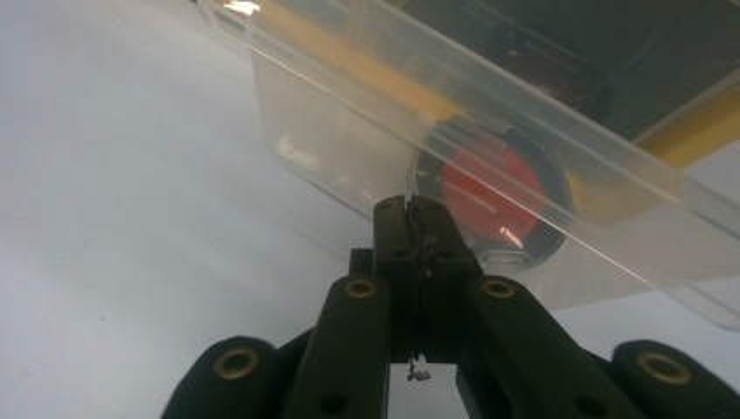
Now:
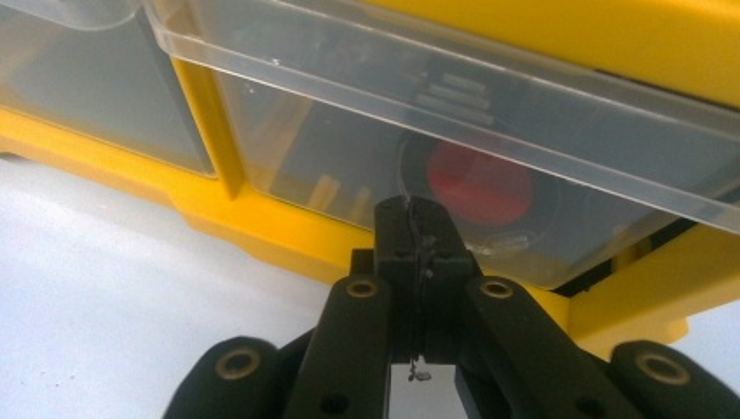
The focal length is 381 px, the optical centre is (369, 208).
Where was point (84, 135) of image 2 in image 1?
out of view
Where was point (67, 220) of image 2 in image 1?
[201, 45]
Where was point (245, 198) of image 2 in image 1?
[355, 50]
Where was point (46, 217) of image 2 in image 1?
[185, 39]
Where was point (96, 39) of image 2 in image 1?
out of view
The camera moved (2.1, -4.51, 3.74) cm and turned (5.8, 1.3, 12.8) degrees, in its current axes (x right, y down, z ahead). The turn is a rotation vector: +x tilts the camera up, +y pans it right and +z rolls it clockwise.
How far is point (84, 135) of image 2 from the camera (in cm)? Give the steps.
Match in image 1: out of view, so can't triangulate
Depth ≈ 14.1 cm
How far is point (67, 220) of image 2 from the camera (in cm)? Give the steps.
Match in image 1: (201, 45)
Lens distortion: small
Without the rotation = (201, 45) rotated by (-5.8, -1.3, -12.8) degrees = (169, 128)
Disparity in x = 169 - 67 = 102 px
Pixels from centre = 169 - 369 = -200 px
Depth = (focal length * move right - pixels from centre * move ahead) / disparity = (381 * 2.1 - (-200) * 3.74) / 102 = (800.1 - (-748)) / 102 = 1548.1 / 102 = 15.2 cm
